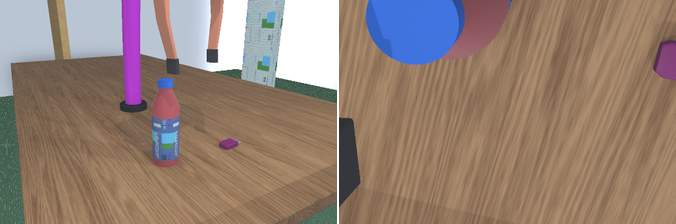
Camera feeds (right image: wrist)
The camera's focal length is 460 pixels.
The vertical component of the bottle's offset from the gripper axis, in the wrist image, is 44mm up.
The fingertips would draw level with the bottle after a forward move of 19mm.
The left/right gap between the gripper fingers and the bottle measures 33mm to the left.
